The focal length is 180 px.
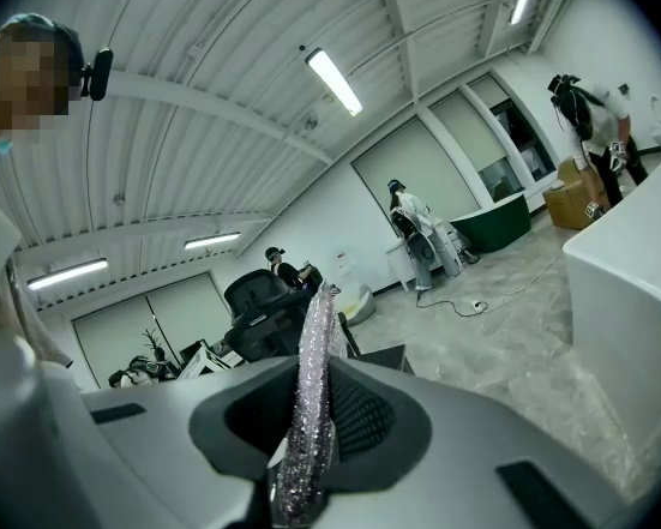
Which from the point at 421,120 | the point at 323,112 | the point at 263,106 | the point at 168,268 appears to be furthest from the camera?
the point at 168,268

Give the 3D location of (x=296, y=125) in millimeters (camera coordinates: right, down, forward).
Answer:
(-428, -1894, 2096)

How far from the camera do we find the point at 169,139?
122.0 cm

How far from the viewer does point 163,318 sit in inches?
120.13

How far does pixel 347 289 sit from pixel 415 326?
4.949 ft

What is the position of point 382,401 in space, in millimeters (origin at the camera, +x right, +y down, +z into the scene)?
(23, 59, 66)

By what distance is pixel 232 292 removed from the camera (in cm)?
80.0

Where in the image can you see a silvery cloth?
(314, 352)

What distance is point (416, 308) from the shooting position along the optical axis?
85.71 inches

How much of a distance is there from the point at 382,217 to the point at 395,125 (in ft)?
5.925

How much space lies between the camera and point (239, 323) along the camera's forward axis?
761 millimetres

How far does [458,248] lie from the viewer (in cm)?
264.0

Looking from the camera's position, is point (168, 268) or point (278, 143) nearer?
point (278, 143)

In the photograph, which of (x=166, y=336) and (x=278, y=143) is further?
(x=166, y=336)

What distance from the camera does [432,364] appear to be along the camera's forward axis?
1193mm

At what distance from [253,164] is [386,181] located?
2385 mm

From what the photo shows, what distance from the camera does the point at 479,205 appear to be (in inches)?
104.71

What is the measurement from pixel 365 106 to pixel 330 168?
4.645ft
